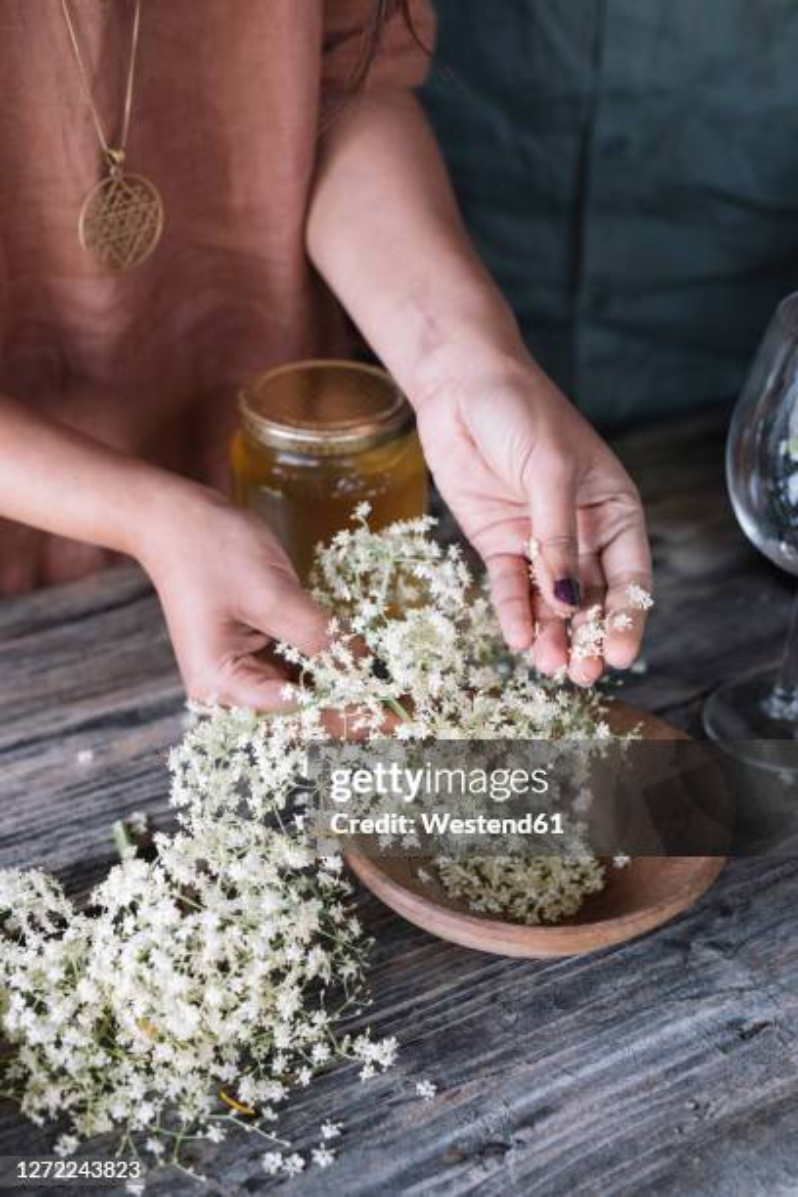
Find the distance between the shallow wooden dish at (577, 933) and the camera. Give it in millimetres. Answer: 842 mm
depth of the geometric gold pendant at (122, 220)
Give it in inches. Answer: 40.5 in
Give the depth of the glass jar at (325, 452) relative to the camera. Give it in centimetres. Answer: 102.6 cm
